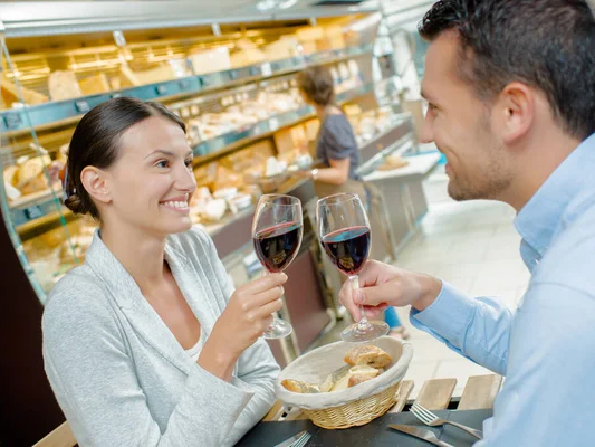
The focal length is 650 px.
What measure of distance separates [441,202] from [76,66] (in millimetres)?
5151

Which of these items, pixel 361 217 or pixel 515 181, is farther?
pixel 361 217

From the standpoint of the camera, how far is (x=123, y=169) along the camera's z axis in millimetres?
1705

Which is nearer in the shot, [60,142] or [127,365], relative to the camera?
[127,365]

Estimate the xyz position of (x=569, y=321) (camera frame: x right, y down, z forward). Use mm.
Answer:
(315, 113, 747)

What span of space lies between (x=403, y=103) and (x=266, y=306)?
22.1ft

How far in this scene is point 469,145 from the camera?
1082 mm

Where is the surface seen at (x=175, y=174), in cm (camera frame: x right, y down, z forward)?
(-32, -13, 173)

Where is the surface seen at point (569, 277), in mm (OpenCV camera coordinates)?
(328, 65, 777)

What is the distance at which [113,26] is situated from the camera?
11.8 ft

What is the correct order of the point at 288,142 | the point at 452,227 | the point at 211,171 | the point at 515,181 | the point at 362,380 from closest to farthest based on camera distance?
the point at 515,181
the point at 362,380
the point at 211,171
the point at 288,142
the point at 452,227

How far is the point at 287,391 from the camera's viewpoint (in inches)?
52.8

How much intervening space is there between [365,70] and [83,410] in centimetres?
624

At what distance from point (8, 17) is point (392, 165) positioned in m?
3.81

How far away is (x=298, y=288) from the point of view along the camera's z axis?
167 inches

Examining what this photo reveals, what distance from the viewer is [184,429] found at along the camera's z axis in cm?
135

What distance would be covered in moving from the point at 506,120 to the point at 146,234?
3.46ft

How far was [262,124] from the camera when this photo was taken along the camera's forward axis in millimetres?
4609

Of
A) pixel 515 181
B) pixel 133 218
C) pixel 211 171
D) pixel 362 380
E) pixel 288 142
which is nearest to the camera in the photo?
pixel 515 181

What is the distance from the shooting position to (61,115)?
9.91 feet

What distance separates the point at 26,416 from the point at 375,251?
3.58 metres

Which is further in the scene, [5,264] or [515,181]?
[5,264]

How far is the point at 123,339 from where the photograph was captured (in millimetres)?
1527
